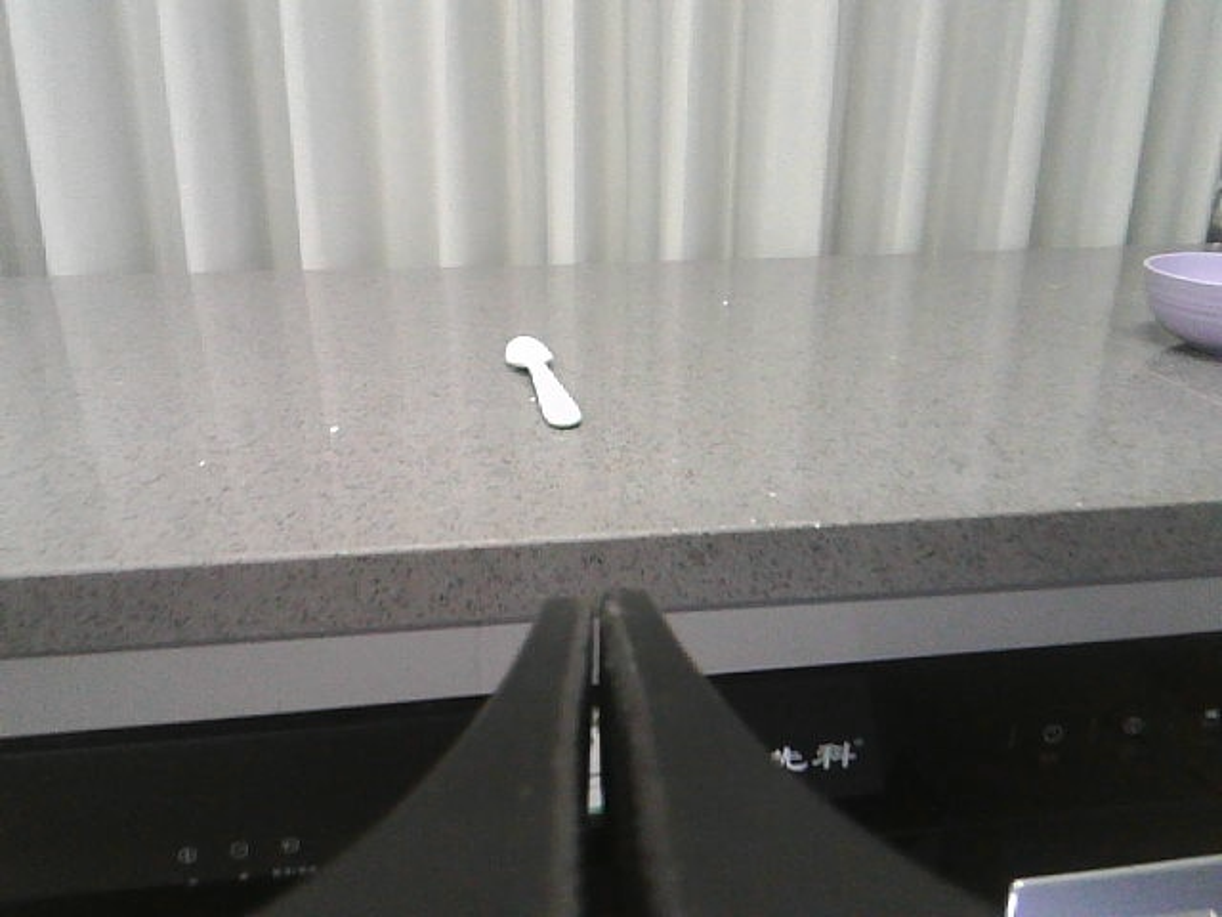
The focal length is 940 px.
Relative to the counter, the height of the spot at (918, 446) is 0.000 m.
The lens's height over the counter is 0.200 m.
